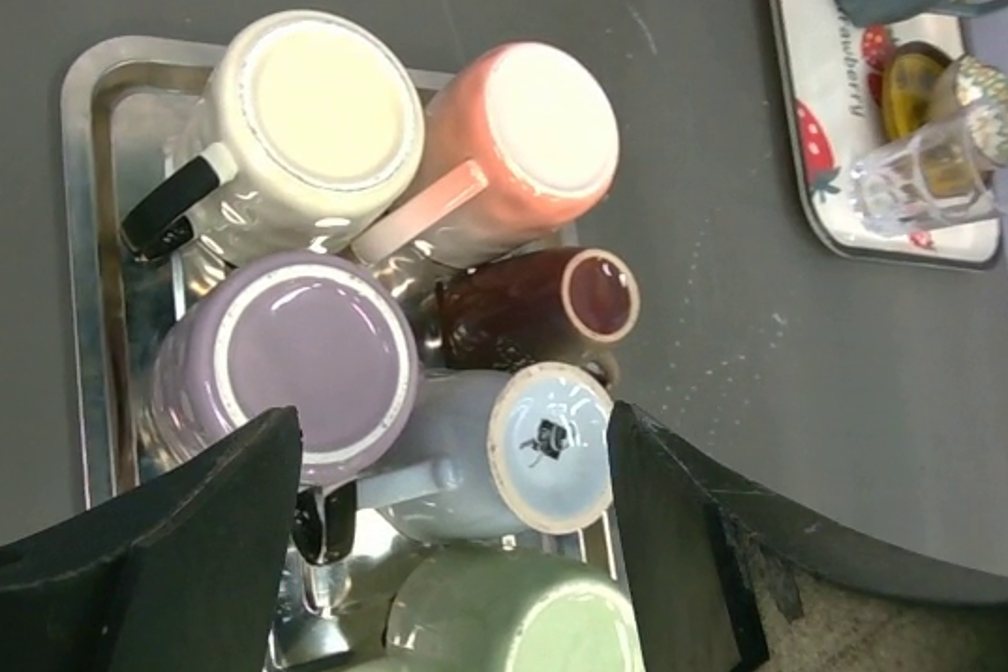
The purple mug near (301, 333), when compared with the tray near (130, 92) in the photo, sits on the right.
Left/right direction to push the cream mug near (301, 141) to the tray near (130, 92): left.
Considering only the image's vertical axis, the way the tray near (130, 92) lies from the purple mug near (301, 333) is up.
The purple mug near (301, 333) is the target; the vertical direction the cream mug near (301, 141) needs to travel in the image is down.
